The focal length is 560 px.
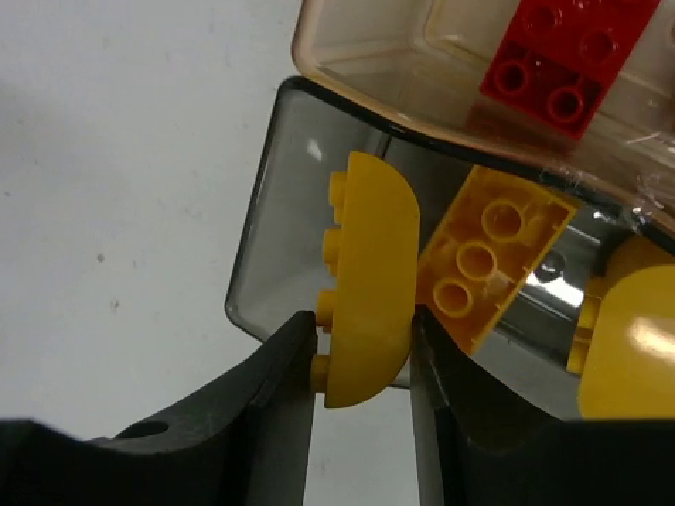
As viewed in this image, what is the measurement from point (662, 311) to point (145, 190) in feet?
0.72

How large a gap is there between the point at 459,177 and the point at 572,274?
0.166ft

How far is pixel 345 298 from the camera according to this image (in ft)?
0.43

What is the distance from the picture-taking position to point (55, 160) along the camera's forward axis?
0.29 m

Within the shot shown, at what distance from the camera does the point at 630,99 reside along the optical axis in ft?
0.50

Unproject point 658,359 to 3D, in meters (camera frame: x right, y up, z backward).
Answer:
(0.087, -0.029, -0.145)

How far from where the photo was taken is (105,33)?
0.24 metres

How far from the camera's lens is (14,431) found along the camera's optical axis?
0.04 metres

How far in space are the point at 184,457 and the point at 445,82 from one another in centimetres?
15.2

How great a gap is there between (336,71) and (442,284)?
0.07 meters

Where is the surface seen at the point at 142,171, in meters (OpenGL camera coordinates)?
(-0.089, 0.037, -0.263)

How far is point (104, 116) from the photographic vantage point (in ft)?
0.86

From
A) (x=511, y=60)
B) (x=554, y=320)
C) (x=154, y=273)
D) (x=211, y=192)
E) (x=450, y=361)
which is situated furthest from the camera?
(x=154, y=273)

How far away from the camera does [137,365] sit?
1.053 feet

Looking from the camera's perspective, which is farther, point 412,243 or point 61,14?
point 61,14

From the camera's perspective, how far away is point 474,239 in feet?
0.53

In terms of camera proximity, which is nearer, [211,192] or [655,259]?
[655,259]

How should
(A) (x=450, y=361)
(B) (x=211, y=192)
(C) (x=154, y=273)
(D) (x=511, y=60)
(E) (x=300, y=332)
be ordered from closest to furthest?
(A) (x=450, y=361) < (E) (x=300, y=332) < (D) (x=511, y=60) < (B) (x=211, y=192) < (C) (x=154, y=273)

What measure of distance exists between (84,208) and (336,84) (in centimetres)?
20.6

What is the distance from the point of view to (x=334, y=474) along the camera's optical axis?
0.909ft

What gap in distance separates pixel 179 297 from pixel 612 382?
0.666ft

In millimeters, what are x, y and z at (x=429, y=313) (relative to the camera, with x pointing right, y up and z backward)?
(22, -15, -134)

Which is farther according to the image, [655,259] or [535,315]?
[535,315]
